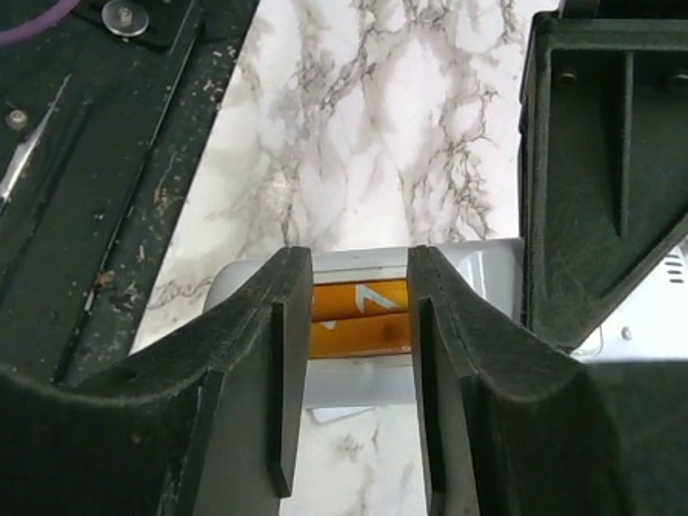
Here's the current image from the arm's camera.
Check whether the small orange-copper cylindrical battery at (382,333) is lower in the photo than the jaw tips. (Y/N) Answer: Y
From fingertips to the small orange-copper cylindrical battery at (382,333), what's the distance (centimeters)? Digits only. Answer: 2.4
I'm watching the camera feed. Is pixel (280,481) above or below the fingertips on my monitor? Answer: below
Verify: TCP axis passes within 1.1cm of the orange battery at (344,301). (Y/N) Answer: N
